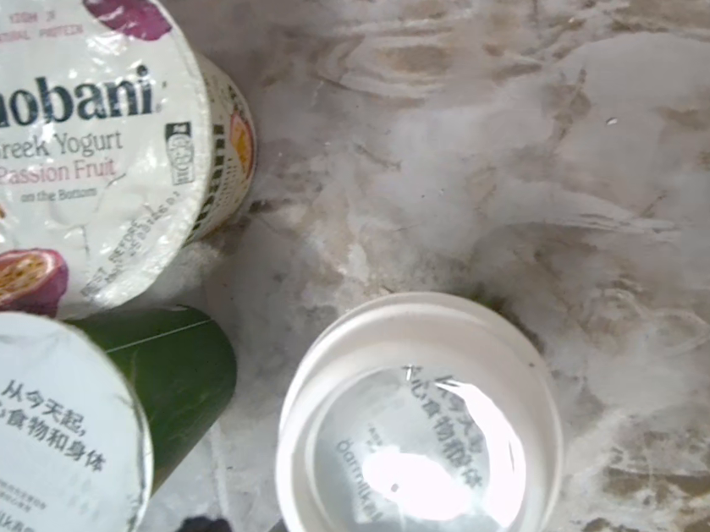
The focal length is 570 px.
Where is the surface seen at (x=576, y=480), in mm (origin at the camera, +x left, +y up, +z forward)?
(-83, -75, 204)

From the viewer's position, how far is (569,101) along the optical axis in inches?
7.39

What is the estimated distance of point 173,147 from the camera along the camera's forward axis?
0.170 meters

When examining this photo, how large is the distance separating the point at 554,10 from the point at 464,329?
0.391ft

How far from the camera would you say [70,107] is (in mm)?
180

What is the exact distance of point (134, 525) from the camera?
0.567ft

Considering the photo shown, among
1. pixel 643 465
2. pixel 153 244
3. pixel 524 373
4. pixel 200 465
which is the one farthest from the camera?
pixel 200 465

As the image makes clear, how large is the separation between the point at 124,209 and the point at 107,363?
39mm

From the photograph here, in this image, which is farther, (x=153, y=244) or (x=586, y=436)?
(x=586, y=436)

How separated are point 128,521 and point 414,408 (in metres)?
0.079

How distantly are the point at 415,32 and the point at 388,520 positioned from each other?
0.482ft

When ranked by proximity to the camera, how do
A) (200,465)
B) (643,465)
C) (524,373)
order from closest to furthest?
(524,373)
(643,465)
(200,465)

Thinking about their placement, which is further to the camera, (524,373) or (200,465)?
(200,465)

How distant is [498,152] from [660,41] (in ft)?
0.223

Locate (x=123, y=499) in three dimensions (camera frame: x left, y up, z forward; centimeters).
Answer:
(5.6, -5.6, 17.4)

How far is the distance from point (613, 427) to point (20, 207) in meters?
0.198

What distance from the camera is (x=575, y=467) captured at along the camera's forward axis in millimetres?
203

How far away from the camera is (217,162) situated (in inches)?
7.30

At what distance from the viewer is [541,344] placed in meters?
0.201

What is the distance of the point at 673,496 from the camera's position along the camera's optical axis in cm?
19.4

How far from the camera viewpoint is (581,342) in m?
0.197

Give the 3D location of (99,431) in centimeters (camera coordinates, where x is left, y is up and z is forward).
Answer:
(6.3, -4.0, 17.7)
